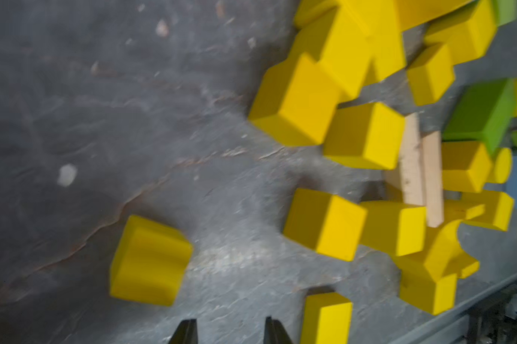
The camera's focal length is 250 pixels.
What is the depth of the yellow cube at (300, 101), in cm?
12.5
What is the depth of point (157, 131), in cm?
11.5
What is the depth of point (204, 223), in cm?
13.0
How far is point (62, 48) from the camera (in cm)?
9.6
